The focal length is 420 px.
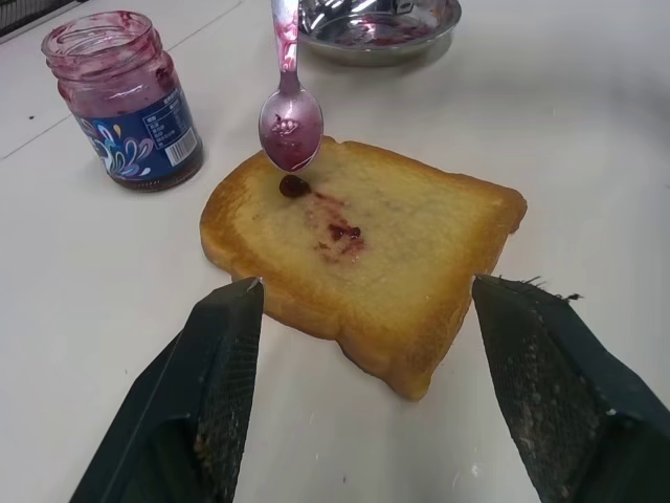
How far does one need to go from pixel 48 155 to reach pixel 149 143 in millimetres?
106

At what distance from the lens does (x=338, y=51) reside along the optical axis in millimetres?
302

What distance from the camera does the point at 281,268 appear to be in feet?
0.570

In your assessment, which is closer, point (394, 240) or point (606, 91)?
point (394, 240)

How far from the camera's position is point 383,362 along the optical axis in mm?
148

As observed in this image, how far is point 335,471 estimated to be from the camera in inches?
5.55

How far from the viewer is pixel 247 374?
87 millimetres

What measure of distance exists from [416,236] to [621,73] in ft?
0.766

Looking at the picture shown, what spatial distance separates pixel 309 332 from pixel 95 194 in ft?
0.535

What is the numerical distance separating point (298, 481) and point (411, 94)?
0.251 m

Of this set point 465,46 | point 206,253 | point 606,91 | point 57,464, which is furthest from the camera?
point 465,46

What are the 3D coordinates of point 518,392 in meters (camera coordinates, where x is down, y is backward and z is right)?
(0.027, -0.080, 0.036)

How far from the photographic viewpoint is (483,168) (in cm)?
23.8

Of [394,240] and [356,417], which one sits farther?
[394,240]

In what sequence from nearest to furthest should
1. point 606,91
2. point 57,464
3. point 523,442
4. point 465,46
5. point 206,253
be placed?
point 523,442 → point 57,464 → point 206,253 → point 606,91 → point 465,46

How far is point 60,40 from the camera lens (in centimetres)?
19.6

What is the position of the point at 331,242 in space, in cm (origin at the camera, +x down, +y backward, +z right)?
(-0.5, -18.2, -0.2)

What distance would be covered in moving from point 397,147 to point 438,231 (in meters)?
0.090

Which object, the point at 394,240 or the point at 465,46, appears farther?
the point at 465,46

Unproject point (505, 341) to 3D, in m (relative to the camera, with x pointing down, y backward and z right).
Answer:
(0.018, -0.087, 0.036)

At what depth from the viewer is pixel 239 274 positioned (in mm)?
177

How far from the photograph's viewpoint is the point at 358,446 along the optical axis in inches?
5.74

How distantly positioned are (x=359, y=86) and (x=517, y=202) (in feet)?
0.528
